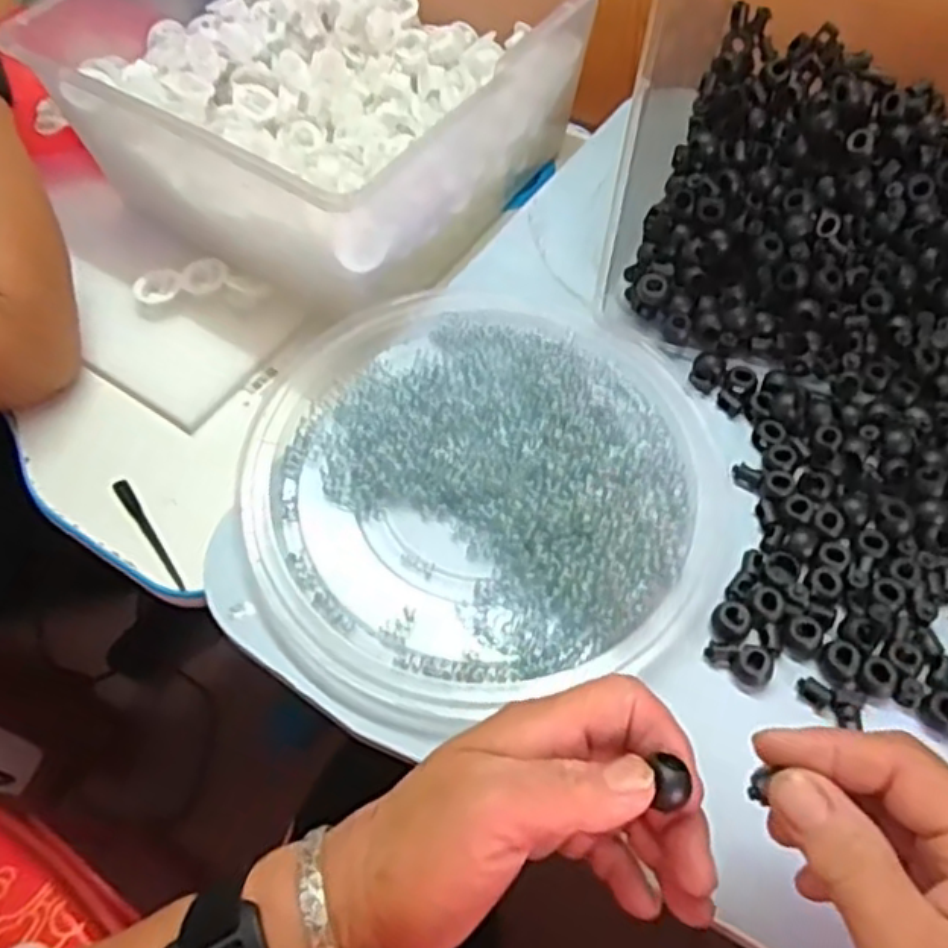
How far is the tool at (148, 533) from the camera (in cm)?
51.8
